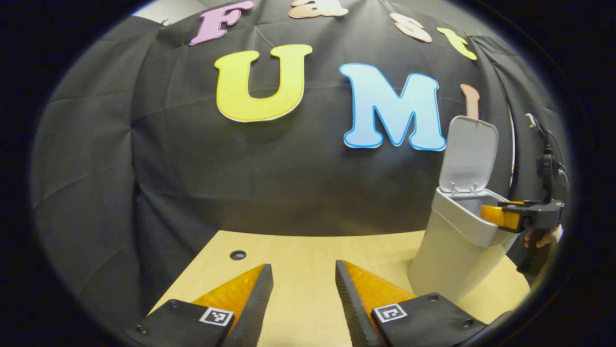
1. Roughly how far is the spot at pixel (x=164, y=103) from the desk at pixel (x=300, y=249) in the actual scene? Round it.
78 centimetres
2. Roughly how far is the spot at pixel (x=210, y=69) from the spot at pixel (x=209, y=270) in the actual scene? Round it.
72 centimetres
3. Roughly how far is the spot at pixel (x=394, y=205) from the spot at pixel (x=402, y=115) in the actual scene? Round it.
32 centimetres
4. Roughly how far is the spot at pixel (x=296, y=194) from the spot at pixel (x=453, y=163) in the actual scene? Round it.
44 centimetres
5. What depth would a depth sensor at the camera report for the desk at pixel (x=300, y=249)? Round it.
54 centimetres
6. How far does the spot at pixel (x=453, y=163) lie from the point of view of this shot? Round it.
29 centimetres
7. So how far away from us is the spot at pixel (x=210, y=69) in this picture? Round it.
44 centimetres
